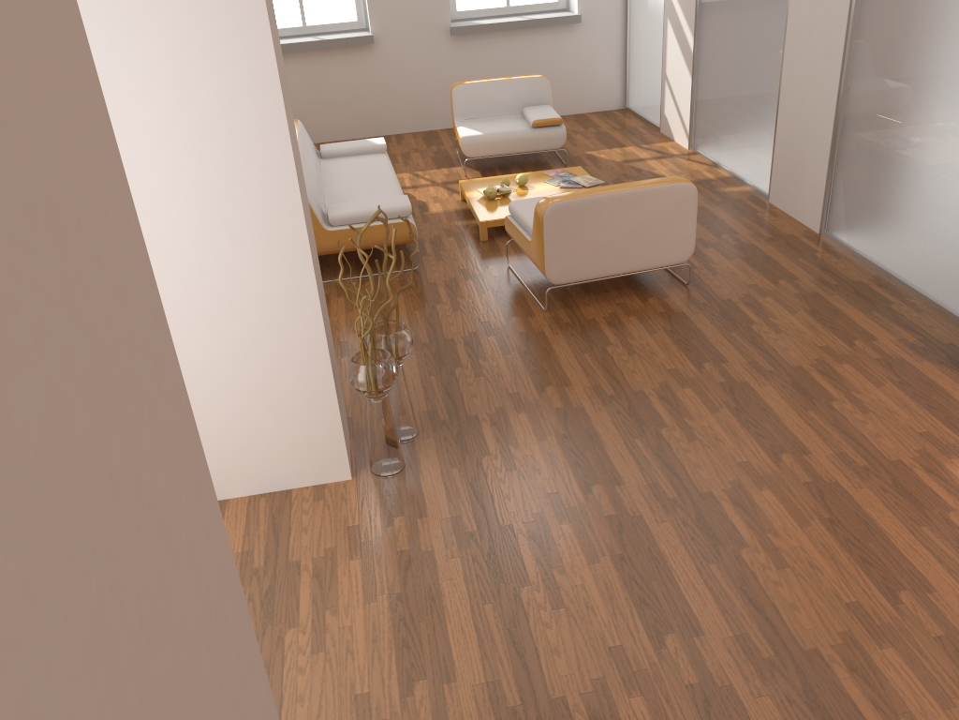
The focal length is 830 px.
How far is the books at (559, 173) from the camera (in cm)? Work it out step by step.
Opposite edges: (543, 173), (572, 172)
Actual span: about 23.3 cm
Apparent span = sqrt((572 - 543)^2 + (173 - 172)^2) = 29 px
Distance from the camera = focal length * actual span / apparent span = 830 * 23.3 / 29 = 666.9 cm
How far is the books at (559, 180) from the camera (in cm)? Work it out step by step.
Opposite edges: (544, 182), (574, 182)
Actual span: about 23.0 cm
Apparent span = 574 - 544 = 30 px
Distance from the camera = focal length * actual span / apparent span = 830 * 23.0 / 30 = 636.3 cm
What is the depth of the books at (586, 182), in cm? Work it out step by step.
Opposite edges: (572, 178), (604, 182)
Actual span: about 24.7 cm
Apparent span = sqrt((604 - 572)^2 + (182 - 178)^2) = 32 px
Distance from the camera = focal length * actual span / apparent span = 830 * 24.7 / 32 = 640.7 cm
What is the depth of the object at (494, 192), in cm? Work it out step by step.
Opposite edges: (483, 195), (512, 189)
Actual span: about 22.1 cm
Apparent span = sqrt((512 - 483)^2 + (195 - 189)^2) = 30 px
Distance from the camera = focal length * actual span / apparent span = 830 * 22.1 / 30 = 611.4 cm
